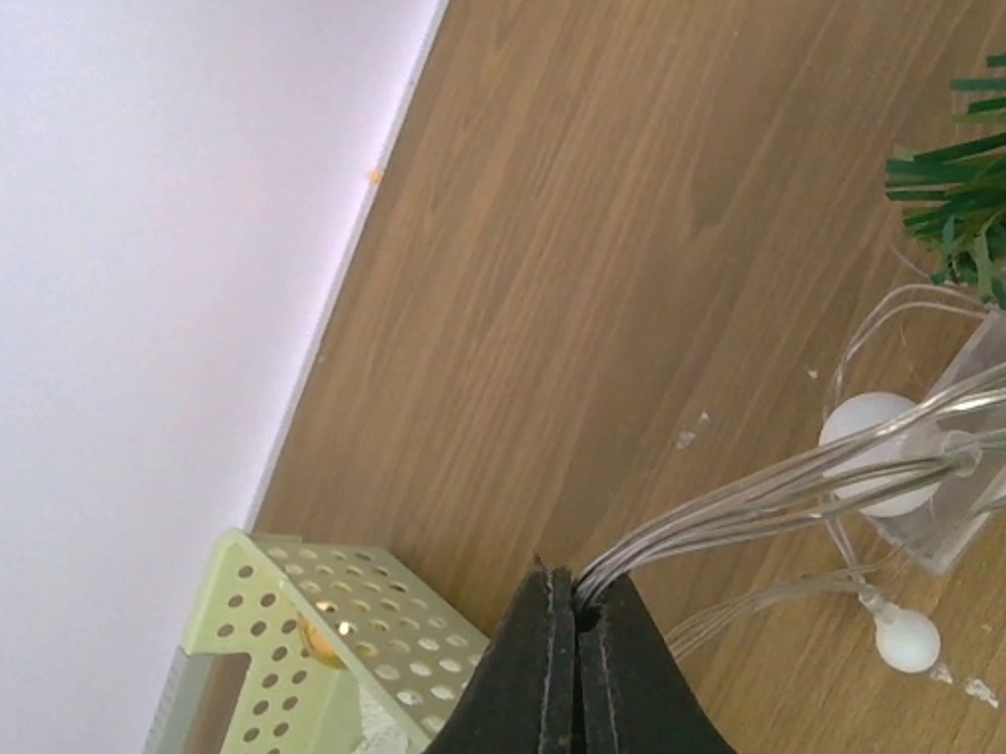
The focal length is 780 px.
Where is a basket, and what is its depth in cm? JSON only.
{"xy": [297, 713], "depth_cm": 39.1}
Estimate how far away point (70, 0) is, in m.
0.36
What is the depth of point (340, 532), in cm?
42.6
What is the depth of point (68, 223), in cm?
38.7
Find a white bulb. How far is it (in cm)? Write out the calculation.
Pixel: (907, 637)
Endpoints: (875, 638), (939, 638)
Apparent size = 939 - 875 = 64 px
Actual size ≈ 1.8 cm
Depth = focal length × actual size / apparent size = 780 × 1.8 / 64 = 21.9 cm
